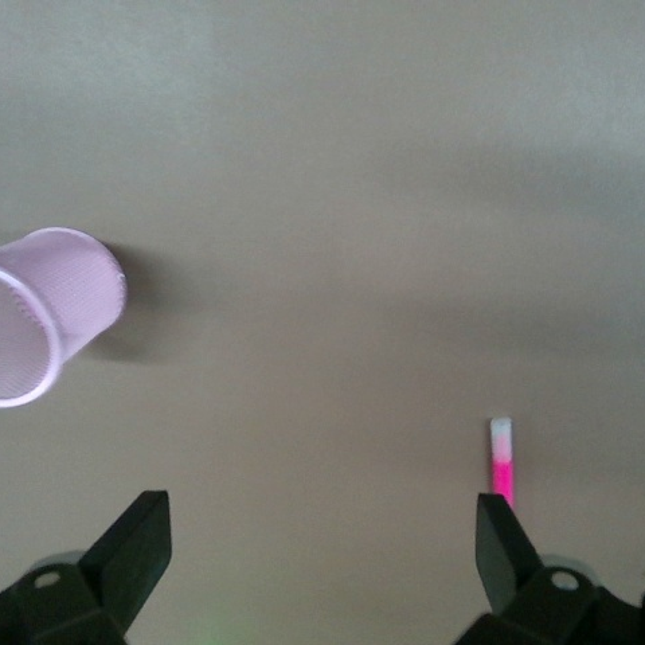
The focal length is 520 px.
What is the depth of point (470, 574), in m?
0.478
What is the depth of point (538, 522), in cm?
45.5
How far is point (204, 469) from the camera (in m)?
0.435
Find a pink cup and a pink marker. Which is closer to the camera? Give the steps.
Pink cup: at (10, 312), depth ≈ 36.5 cm
Pink marker: at (500, 426), depth ≈ 41.4 cm
Comparison: 36.5 < 41.4
Closer: pink cup
